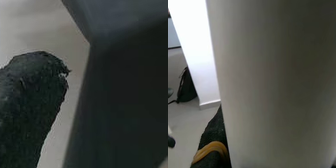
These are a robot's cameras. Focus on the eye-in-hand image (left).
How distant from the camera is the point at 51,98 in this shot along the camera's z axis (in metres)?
0.099

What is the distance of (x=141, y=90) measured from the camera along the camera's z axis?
0.757 ft

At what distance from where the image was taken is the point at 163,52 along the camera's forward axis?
22.0cm

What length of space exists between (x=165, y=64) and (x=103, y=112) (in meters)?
0.049

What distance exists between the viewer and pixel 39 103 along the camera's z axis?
0.090 m

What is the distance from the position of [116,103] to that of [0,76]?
14.6 centimetres

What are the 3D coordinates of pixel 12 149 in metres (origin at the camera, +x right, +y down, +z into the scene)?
(-0.014, 0.013, 0.075)

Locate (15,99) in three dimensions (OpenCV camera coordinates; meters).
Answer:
(-0.014, 0.003, 0.079)

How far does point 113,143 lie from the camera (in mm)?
246

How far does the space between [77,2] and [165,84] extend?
8.0 centimetres

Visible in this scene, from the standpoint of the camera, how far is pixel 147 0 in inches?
8.40

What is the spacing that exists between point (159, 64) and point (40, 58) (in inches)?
5.48

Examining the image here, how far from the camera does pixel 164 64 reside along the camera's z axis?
0.225 m

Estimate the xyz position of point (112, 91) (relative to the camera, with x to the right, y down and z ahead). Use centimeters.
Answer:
(1.8, 0.4, 22.0)

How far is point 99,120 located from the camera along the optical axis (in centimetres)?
22.8

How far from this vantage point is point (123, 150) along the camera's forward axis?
25.4 centimetres

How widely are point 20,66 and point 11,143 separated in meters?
0.024
